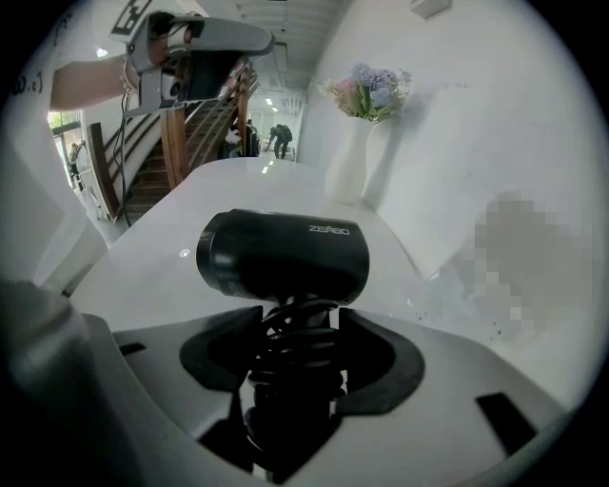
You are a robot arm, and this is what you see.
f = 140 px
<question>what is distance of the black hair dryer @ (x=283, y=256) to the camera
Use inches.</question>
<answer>About 3.8 in.</answer>
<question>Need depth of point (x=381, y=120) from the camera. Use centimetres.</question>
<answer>About 24.7 cm.</answer>
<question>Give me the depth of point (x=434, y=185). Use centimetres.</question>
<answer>About 19.3 cm.</answer>
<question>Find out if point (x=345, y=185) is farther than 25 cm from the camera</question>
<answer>Yep.</answer>
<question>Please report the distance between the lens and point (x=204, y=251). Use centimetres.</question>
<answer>About 9.8 cm.</answer>
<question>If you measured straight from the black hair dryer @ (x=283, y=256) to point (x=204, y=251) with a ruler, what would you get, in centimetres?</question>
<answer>About 6.3 cm.</answer>
